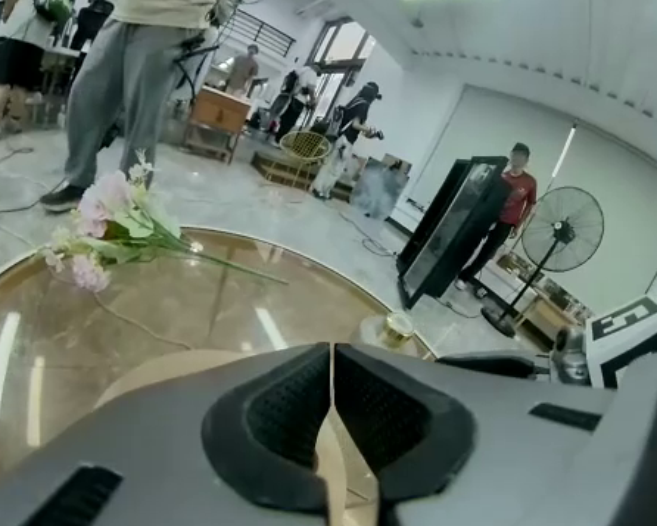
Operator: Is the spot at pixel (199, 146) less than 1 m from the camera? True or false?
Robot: False.
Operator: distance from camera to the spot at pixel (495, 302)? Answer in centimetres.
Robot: 231.0 cm.
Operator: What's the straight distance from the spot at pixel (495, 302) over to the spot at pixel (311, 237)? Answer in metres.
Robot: 2.335 m.
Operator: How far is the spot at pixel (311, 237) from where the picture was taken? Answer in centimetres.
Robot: 162.6 cm.
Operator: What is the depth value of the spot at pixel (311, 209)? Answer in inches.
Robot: 86.6 in.
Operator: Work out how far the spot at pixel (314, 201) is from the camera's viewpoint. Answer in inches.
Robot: 100.6 in.
